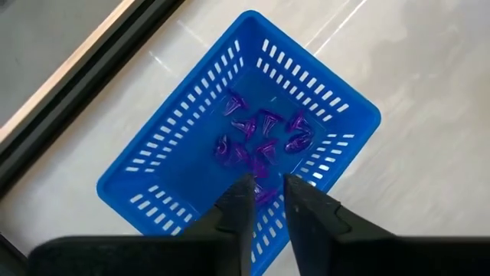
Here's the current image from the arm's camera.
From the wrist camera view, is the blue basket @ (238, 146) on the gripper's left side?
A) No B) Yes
B
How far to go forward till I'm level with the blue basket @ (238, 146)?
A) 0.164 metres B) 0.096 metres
B
